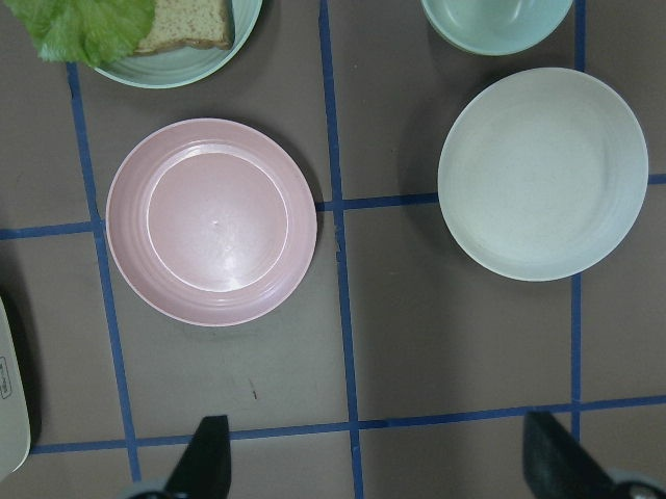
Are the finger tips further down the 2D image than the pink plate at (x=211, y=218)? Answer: yes
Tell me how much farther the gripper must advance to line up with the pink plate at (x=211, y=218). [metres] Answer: 0.335 meters
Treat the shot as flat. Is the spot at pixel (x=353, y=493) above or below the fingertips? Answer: below
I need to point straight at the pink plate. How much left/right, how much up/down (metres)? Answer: left: 0.140 meters and up: 0.053 meters
